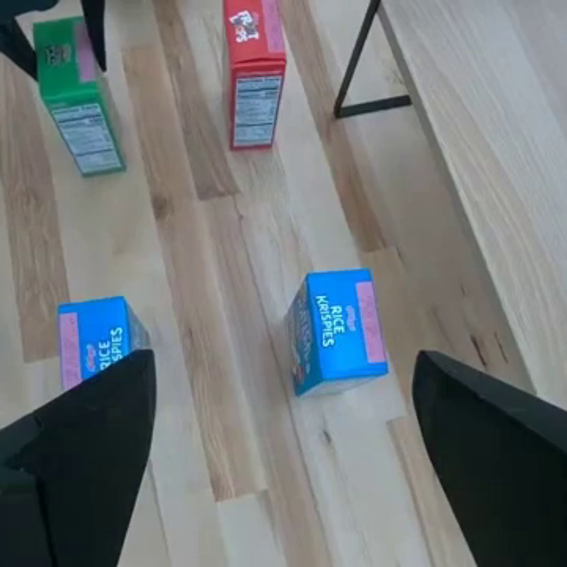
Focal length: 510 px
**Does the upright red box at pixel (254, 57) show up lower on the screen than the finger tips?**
No

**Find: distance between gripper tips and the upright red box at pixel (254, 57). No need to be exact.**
Roughly 34 cm

